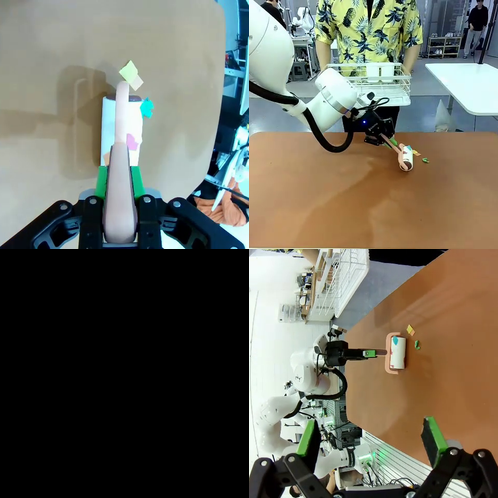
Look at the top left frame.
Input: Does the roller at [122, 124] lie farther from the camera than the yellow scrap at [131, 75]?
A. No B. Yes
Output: A
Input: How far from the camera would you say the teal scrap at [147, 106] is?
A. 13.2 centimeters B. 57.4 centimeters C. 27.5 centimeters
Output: C
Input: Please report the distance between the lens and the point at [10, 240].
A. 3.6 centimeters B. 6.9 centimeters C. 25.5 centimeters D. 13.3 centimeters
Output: B
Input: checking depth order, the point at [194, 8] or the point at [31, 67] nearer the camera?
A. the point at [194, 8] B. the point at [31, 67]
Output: B
